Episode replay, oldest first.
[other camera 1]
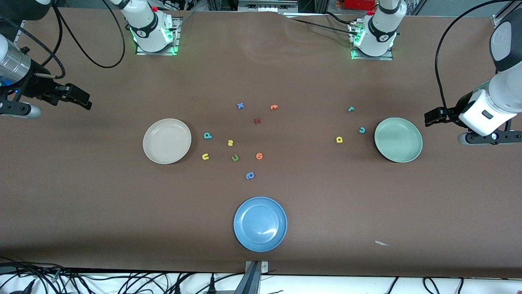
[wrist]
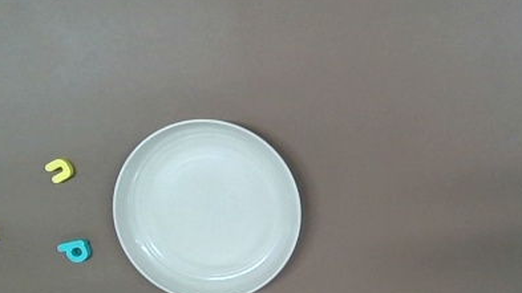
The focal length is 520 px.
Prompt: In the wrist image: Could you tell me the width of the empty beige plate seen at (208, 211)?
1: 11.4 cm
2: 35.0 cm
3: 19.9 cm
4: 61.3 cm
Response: 3

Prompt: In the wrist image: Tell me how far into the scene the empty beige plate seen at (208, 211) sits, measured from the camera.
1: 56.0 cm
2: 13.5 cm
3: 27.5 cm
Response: 1

